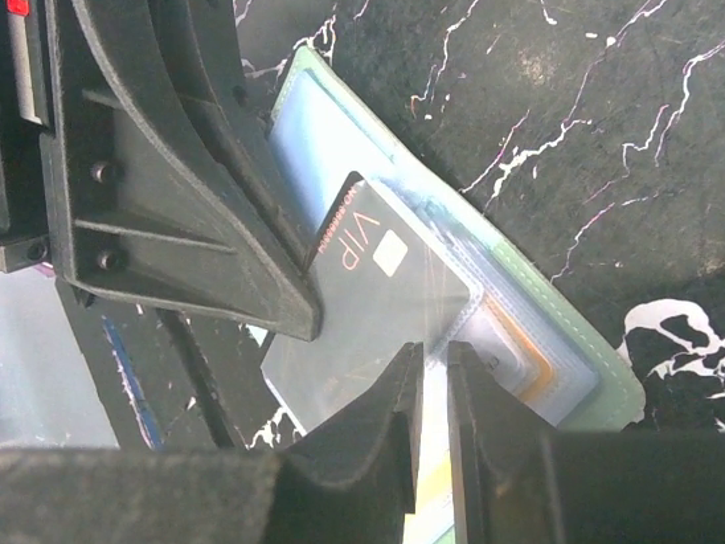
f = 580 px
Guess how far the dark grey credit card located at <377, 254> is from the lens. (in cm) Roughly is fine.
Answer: approximately 17 cm
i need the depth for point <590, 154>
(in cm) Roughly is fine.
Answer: approximately 14 cm
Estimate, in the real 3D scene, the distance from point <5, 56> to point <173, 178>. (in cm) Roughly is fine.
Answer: approximately 5 cm
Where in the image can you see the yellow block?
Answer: no yellow block visible
